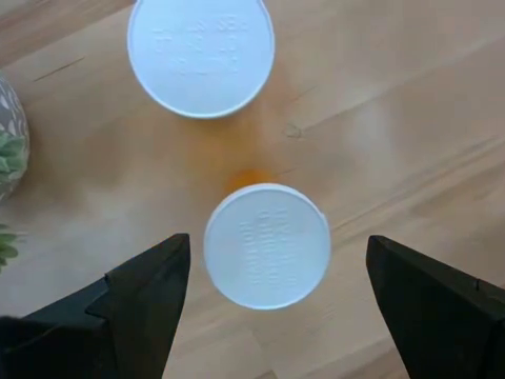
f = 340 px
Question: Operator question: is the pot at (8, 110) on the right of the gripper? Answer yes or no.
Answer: No

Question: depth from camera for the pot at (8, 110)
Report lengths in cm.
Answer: 13.6

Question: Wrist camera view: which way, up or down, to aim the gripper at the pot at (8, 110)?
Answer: up

